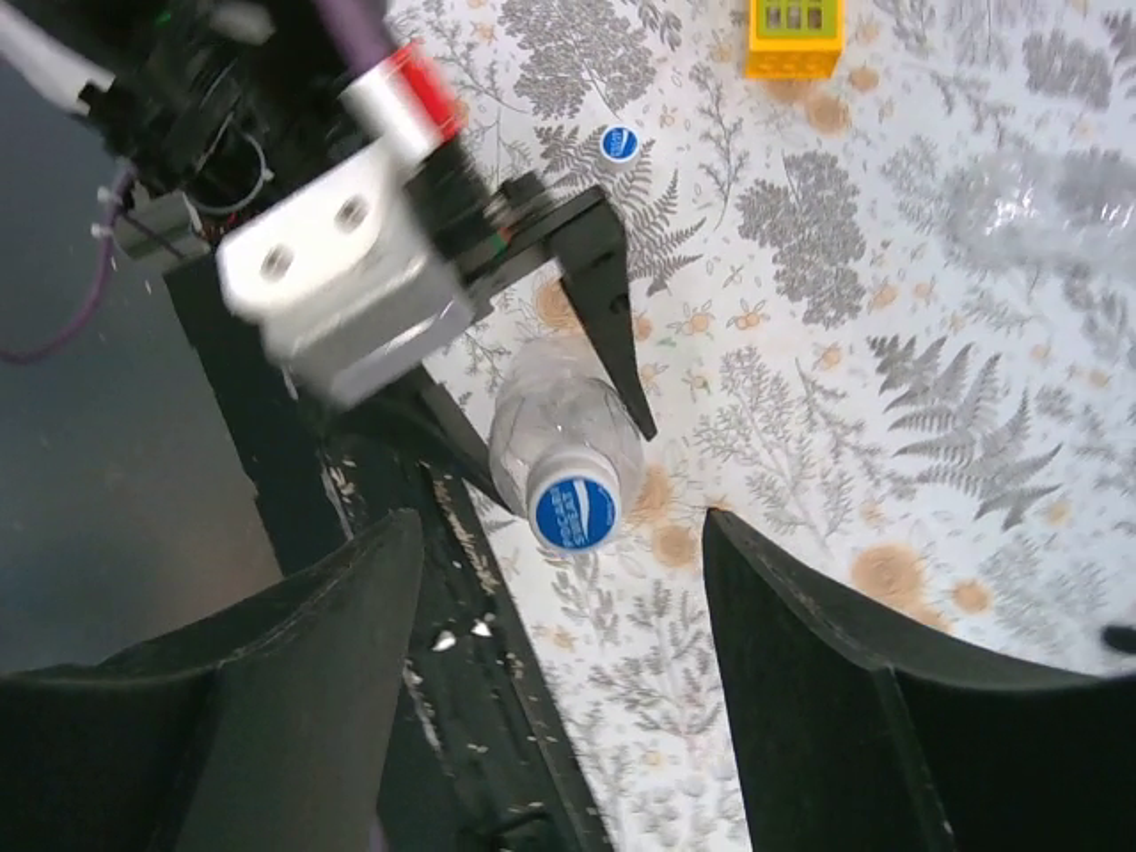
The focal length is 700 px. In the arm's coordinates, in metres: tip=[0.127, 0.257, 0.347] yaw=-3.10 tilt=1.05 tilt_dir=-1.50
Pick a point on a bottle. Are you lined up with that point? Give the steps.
Bottle: pixel (565, 442)
Spot straight below the gripper: (578, 533)
Offset right in the image ≈ -0.005 m
Offset up in the image ≈ 0.031 m
Image right, in the arm's axes = (cos(yaw), sin(yaw)) = (cos(-3.10), sin(-3.10)) = (-0.999, -0.042)
Image up, in the arm's axes = (-sin(yaw), cos(yaw)) = (0.042, -0.999)
Move = offset right × image right + offset up × image up = -0.005 × (-0.999, -0.042) + 0.031 × (0.042, -0.999) = (0.006, -0.031) m
Target = tip + move = (0.127, 0.257) + (0.006, -0.031) = (0.133, 0.226) m
Length of the move = √(0.006² + (-0.031)²) = 0.032 m
Lined up (within 0.02 m)? 0.032 ≥ 0.02, so no
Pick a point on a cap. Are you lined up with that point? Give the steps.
Cap: pixel (574, 483)
Spot straight below the gripper: (578, 533)
Offset right in the image ≈ 0.000 m
Offset up in the image ≈ 0.015 m
Image right, in the arm's axes = (cos(yaw), sin(yaw)) = (cos(-3.10), sin(-3.10)) = (-0.999, -0.042)
Image up, in the arm's axes = (-sin(yaw), cos(yaw)) = (0.042, -0.999)
Move = offset right × image right + offset up × image up = 0.000 × (-0.999, -0.042) + 0.015 × (0.042, -0.999) = (0.001, -0.015) m
Target = tip + move = (0.127, 0.257) + (0.001, -0.015) = (0.128, 0.242) m
Length of the move = √(0.001² + (-0.015)²) = 0.015 m
Lined up (within 0.02 m)? 0.015 < 0.02, so yes
